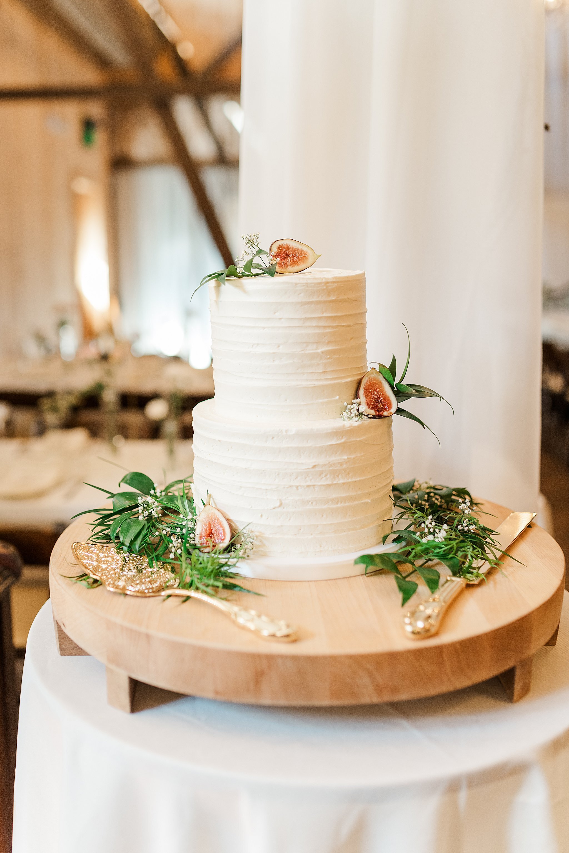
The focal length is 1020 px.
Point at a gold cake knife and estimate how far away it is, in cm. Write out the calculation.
Position in the image: (454, 586)
Edge pixels: (408, 635), (529, 513)
Apparent size = √((529 - 408)² + (635 - 513)²) = 172 px
Physical size ≈ 15.4 cm
Distance from the camera = focal length × physical size / apparent size = 1020 × 15.4 / 172 = 91.3 cm
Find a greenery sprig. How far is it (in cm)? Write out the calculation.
Position in the image: (164, 534)
Edge pixels: (87, 485), (249, 590)
Apparent size = √((249 - 87)² + (590 - 485)²) = 193 px
Physical size ≈ 19.6 cm
Distance from the camera = focal length × physical size / apparent size = 1020 × 19.6 / 193 = 103.6 cm
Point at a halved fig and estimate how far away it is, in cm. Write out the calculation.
Position in the image: (211, 529)
Edge pixels: (209, 495), (212, 550)
Apparent size = √((212 - 209)² + (550 - 495)²) = 55 px
Physical size ≈ 5.4 cm
Distance from the camera = focal length × physical size / apparent size = 1020 × 5.4 / 55 = 100.1 cm
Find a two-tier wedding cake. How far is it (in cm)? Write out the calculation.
Position in the image: (293, 417)
Edge pixels: (278, 276), (308, 558)
Apparent size = √((308 - 278)² + (558 - 276)²) = 284 px
Physical size ≈ 27.5 cm
Distance from the camera = focal length × physical size / apparent size = 1020 × 27.5 / 284 = 98.8 cm
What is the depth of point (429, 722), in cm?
89.8
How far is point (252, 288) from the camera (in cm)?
97.9
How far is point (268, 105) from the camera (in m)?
1.340
